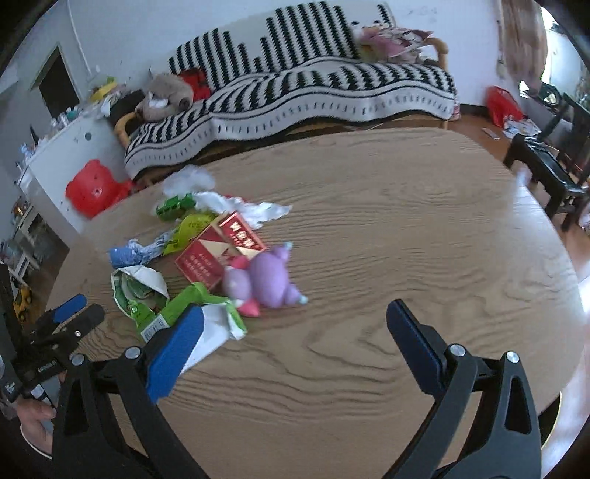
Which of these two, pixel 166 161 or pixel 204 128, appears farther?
pixel 166 161

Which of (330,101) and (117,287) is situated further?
(330,101)

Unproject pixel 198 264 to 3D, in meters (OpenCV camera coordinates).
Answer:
(-0.106, 0.025, 0.230)

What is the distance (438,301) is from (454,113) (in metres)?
1.802

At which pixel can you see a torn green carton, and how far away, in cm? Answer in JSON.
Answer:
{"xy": [173, 309], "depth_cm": 18.5}

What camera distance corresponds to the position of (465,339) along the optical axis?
148 mm

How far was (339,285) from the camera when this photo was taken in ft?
0.718

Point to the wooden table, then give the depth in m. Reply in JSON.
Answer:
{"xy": [387, 228], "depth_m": 0.247}

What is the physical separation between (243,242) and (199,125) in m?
0.834

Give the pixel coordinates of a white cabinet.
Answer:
(66,147)

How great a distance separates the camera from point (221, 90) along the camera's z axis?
107.3cm

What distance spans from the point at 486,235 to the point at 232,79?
141.2 cm

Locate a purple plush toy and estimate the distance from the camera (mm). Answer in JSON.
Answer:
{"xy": [269, 276], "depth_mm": 200}

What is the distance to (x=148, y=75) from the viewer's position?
3.477 feet

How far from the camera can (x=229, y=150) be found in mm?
902

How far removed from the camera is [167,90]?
933 mm

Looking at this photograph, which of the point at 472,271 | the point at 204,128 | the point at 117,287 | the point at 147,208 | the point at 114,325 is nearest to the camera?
the point at 472,271

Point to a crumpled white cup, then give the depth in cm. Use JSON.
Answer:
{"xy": [136, 283], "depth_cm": 22.8}

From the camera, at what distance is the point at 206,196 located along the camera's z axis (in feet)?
0.876

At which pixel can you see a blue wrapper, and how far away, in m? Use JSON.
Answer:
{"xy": [125, 254], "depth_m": 0.256}

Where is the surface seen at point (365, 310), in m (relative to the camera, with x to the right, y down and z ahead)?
(0.064, 0.063, 0.196)

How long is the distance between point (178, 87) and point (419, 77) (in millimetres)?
1194

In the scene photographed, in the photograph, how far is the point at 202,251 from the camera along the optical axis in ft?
0.765
